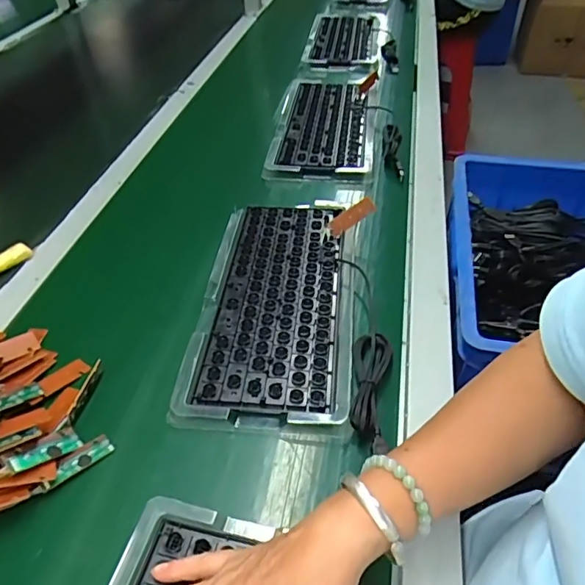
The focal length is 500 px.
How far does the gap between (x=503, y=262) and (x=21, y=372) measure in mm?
557

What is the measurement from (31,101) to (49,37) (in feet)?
0.818

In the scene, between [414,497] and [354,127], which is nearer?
[414,497]

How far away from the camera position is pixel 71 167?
1948mm

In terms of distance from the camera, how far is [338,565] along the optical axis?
27.1 cm

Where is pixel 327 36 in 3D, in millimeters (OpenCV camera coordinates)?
(85, -621, 1220)

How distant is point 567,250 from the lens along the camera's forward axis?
2.164 feet

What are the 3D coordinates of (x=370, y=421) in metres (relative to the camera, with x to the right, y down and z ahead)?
(0.064, 0.106, 0.415)

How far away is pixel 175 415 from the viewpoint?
430 millimetres

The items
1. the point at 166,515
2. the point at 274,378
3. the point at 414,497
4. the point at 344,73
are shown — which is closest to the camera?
the point at 414,497

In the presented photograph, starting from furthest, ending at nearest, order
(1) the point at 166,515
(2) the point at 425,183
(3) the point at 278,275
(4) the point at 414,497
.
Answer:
(2) the point at 425,183
(3) the point at 278,275
(1) the point at 166,515
(4) the point at 414,497

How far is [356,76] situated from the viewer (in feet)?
3.541

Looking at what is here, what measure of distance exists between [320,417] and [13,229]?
2.165m

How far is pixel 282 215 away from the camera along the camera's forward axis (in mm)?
633

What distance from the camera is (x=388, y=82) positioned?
973 mm

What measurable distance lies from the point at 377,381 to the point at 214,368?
0.147m

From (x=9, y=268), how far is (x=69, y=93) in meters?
1.225

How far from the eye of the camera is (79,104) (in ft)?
5.356

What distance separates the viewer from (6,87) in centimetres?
152.5

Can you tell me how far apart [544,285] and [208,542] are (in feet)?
1.641

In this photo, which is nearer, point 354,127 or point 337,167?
point 337,167

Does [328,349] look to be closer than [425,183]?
Yes

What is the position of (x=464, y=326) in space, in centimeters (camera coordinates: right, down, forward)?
(18.7, 3.7, 54.7)
